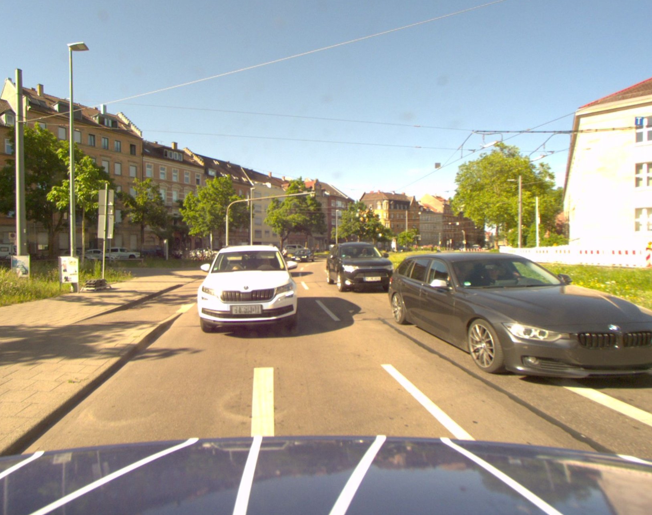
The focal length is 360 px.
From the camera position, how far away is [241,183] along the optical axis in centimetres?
7229

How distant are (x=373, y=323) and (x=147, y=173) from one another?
2152 inches

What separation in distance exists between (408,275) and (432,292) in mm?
1646

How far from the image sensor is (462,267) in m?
6.19

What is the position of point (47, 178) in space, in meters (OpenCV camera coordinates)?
(-22.14, -6.27, 25.27)

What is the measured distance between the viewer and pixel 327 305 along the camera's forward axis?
10.6 m

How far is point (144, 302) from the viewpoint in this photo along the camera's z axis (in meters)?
10.9

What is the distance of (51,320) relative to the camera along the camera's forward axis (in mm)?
7393

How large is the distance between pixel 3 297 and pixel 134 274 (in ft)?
41.2

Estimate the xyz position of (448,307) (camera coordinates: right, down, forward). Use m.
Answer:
(1.64, 0.70, 5.52)

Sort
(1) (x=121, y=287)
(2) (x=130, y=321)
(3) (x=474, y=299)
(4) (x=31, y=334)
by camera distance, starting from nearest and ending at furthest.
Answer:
(3) (x=474, y=299), (4) (x=31, y=334), (2) (x=130, y=321), (1) (x=121, y=287)

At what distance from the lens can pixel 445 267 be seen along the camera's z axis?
20.8ft

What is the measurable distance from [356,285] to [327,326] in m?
3.98

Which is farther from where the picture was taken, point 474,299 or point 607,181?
point 607,181

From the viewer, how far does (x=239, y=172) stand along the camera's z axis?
2957 inches

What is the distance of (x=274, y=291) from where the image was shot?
6.50 m

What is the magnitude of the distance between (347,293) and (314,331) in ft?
18.6

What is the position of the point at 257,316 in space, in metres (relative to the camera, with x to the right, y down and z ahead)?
(-1.24, 1.03, 6.24)

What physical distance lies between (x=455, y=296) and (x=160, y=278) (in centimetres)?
1701

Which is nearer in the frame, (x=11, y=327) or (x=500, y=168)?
(x=11, y=327)

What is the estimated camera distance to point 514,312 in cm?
477

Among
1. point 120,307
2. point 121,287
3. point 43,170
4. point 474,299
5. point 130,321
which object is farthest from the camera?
point 43,170

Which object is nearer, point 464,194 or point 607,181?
point 607,181
